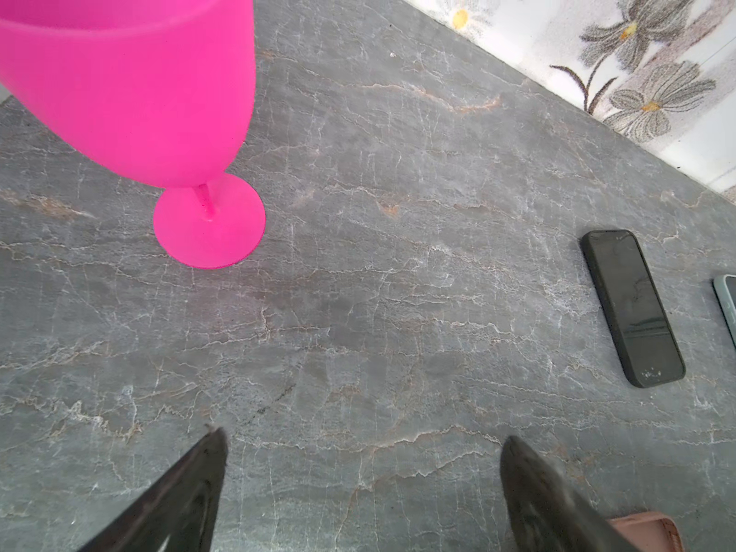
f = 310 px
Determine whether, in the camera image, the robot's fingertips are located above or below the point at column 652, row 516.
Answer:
Above.
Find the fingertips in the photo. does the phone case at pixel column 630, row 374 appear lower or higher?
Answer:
Higher.
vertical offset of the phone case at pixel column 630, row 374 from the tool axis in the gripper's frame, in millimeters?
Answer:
Down by 124 millimeters.
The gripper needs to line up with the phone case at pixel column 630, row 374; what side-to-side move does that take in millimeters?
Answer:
Right by 255 millimeters.
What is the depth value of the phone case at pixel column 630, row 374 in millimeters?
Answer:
291 millimeters.
